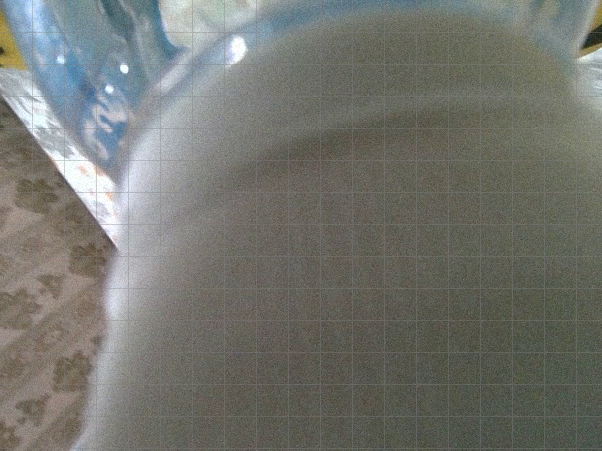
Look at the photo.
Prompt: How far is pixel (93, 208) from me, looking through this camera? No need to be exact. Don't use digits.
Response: Twenty-four inches.

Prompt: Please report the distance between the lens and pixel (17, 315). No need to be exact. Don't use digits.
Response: Twenty-two inches.

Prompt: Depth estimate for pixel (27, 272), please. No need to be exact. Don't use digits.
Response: Twenty-three inches.

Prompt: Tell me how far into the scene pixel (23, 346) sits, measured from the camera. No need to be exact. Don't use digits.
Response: Twenty-two inches.

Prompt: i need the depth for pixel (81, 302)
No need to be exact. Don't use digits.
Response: Twenty-six inches.

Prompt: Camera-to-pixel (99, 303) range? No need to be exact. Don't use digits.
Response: Twenty-seven inches.

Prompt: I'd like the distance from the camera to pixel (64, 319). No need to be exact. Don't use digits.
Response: Twenty-four inches.

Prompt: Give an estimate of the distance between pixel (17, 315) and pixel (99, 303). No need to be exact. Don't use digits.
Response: Five inches.

